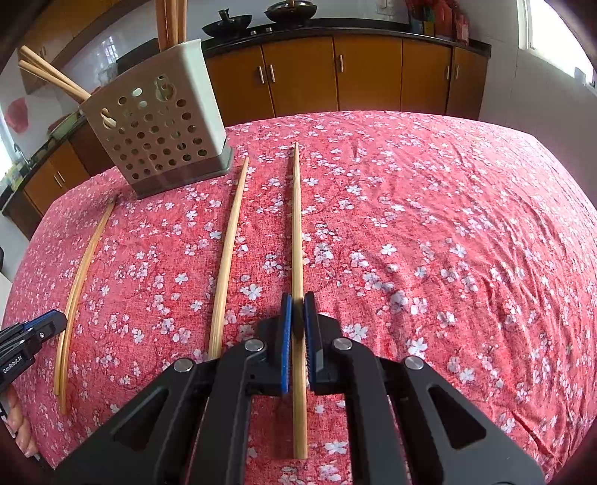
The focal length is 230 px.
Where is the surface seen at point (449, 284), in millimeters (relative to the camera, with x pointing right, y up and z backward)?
(96, -27, -122)

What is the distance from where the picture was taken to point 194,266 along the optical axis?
0.509 ft

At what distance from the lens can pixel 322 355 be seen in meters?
0.071

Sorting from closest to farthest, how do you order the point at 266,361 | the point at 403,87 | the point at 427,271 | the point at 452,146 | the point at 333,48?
1. the point at 266,361
2. the point at 427,271
3. the point at 452,146
4. the point at 333,48
5. the point at 403,87

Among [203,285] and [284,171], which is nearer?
[203,285]

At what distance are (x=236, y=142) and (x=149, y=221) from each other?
14.5 cm

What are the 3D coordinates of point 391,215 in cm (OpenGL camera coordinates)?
(7.1, 2.0, -16.4)

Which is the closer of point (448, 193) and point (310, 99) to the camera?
point (448, 193)

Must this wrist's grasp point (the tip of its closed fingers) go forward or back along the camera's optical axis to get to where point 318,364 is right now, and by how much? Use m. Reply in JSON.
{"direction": "back", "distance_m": 0.061}

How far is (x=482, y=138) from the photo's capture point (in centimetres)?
24.0

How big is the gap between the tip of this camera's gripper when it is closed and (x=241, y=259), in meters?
0.053

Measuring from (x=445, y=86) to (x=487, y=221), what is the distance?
154.7 cm

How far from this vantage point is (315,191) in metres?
0.189

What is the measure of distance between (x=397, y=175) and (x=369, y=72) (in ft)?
4.103

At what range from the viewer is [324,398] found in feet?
0.313

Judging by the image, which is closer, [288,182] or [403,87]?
[288,182]

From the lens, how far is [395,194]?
17.8cm

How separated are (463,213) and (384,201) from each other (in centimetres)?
7.2

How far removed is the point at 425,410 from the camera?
0.042 m

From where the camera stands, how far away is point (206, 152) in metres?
0.205

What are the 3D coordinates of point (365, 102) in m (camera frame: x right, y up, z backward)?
(0.407, 0.840, -1.157)

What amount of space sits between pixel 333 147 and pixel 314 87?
1.136 meters

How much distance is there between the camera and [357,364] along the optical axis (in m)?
0.063

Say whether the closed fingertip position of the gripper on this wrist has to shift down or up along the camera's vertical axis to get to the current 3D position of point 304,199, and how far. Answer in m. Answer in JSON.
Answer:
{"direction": "up", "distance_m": 0.071}

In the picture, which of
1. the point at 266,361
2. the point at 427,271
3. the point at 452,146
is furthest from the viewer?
the point at 452,146

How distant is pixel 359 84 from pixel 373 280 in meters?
1.350

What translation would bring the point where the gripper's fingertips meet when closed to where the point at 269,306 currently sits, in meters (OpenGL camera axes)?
(-0.018, -0.001, -0.001)
